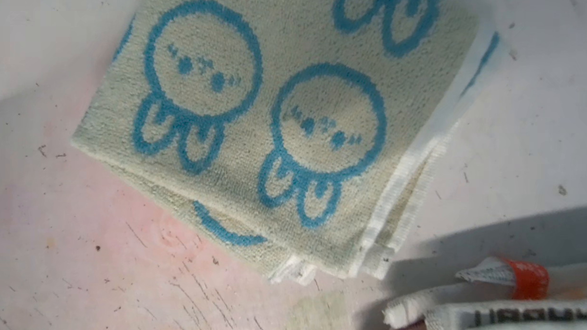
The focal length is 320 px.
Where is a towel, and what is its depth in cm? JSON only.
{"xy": [297, 71], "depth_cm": 13.6}
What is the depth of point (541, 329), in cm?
13.3
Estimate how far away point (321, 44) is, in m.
0.134
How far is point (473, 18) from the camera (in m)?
0.121
